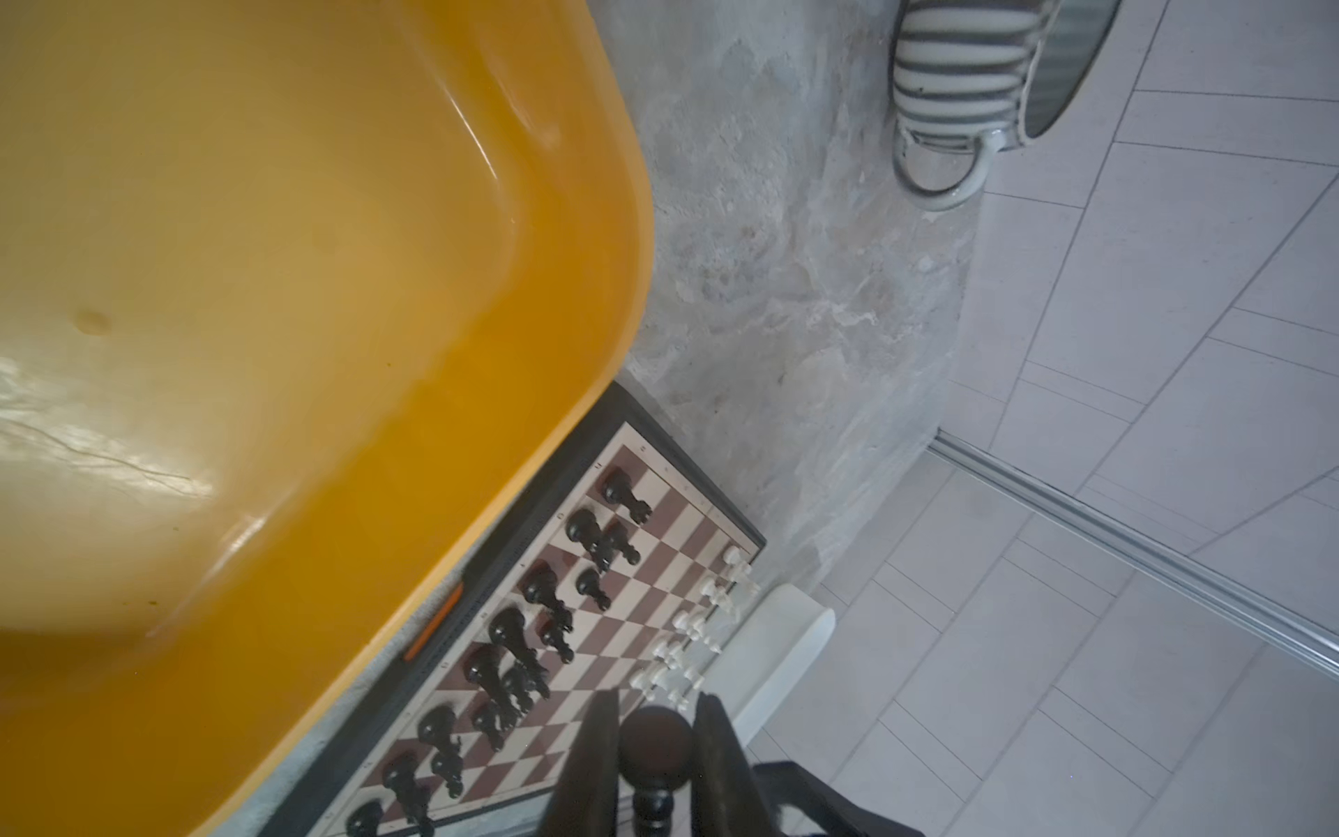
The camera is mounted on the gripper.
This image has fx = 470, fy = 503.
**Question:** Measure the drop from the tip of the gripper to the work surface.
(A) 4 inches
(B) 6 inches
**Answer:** B

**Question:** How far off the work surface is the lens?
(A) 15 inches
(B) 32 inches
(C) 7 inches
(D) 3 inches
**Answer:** C

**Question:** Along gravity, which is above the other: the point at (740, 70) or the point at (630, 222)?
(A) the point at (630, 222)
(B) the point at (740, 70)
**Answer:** A

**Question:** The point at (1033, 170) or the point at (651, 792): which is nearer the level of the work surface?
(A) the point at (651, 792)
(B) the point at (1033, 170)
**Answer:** B

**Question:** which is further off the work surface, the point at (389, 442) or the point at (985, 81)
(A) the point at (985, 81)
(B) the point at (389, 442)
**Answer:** A

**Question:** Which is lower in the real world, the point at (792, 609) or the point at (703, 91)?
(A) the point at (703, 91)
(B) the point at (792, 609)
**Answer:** A

